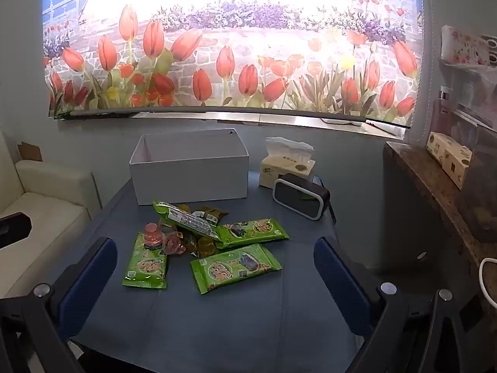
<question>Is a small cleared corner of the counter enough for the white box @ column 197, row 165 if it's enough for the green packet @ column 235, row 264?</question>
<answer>no</answer>
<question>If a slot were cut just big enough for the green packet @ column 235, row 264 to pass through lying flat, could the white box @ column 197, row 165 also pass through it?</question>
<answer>no</answer>
